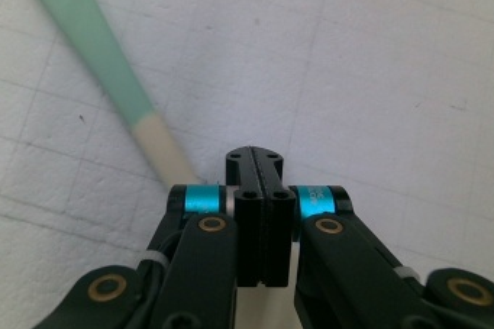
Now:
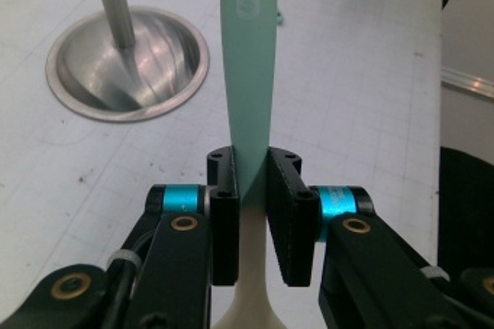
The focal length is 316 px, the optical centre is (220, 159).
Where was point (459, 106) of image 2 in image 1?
out of view
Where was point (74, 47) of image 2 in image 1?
out of view
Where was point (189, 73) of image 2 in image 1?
out of view
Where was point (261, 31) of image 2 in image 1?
moved
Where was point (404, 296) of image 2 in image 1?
on the gripper
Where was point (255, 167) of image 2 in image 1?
moved
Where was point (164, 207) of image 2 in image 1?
on the gripper
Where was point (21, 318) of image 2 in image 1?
on the gripper
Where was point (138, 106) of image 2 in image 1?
out of view
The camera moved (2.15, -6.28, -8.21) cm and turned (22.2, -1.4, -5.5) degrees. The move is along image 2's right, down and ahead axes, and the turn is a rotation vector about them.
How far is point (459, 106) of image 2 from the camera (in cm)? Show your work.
Same point in image 1: out of view, so can't triangulate
Estimated depth ≈ 120.9 cm
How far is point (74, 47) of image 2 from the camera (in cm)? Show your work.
Same point in image 1: out of view, so can't triangulate
Estimated depth ≈ 29.2 cm
